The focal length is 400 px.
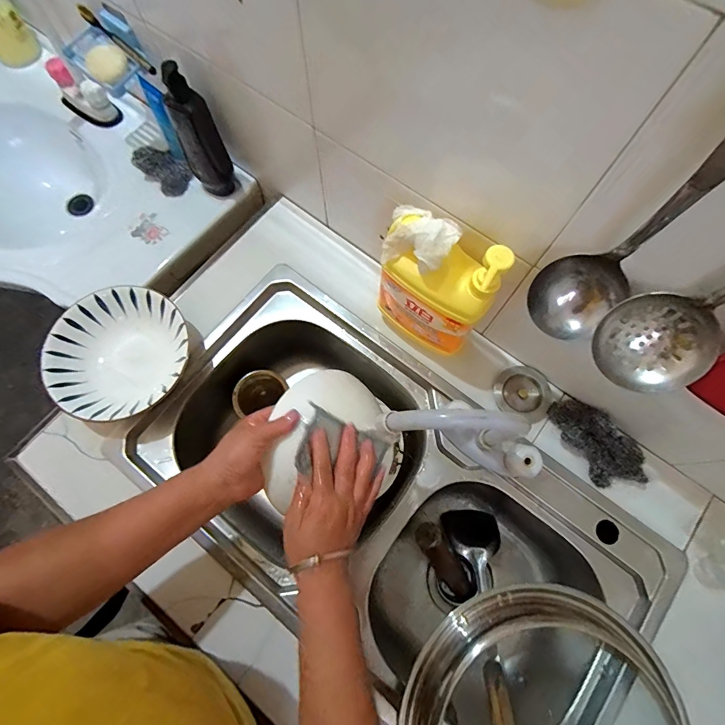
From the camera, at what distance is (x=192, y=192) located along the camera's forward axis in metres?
0.76

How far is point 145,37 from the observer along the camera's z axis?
642 mm

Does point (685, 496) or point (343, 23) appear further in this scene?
point (685, 496)

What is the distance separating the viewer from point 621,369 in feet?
1.28

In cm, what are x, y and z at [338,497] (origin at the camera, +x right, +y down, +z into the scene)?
(-2.5, 14.0, 40.8)

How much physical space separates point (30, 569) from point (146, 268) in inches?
20.55

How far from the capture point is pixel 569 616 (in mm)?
490

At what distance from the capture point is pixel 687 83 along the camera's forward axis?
0.24 meters

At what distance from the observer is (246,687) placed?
49.7 centimetres

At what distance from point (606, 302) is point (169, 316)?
1.912ft

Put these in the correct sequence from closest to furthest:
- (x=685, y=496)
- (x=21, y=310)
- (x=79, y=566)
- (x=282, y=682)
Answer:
1. (x=79, y=566)
2. (x=282, y=682)
3. (x=685, y=496)
4. (x=21, y=310)

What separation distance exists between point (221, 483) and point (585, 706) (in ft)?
1.72

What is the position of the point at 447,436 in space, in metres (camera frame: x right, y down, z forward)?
(0.121, 0.106, 0.567)

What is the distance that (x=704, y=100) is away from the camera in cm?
24.1

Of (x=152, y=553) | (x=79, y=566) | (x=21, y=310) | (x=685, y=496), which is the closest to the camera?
(x=79, y=566)

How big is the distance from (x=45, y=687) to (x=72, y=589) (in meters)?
0.12

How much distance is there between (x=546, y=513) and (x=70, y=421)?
2.374 ft

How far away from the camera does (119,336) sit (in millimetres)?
622

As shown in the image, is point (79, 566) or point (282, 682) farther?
point (282, 682)

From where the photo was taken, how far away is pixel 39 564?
0.33 metres

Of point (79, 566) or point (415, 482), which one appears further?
point (415, 482)

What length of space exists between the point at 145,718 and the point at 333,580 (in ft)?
0.58

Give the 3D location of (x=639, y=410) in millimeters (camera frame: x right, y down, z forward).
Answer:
(396, 68, 566)
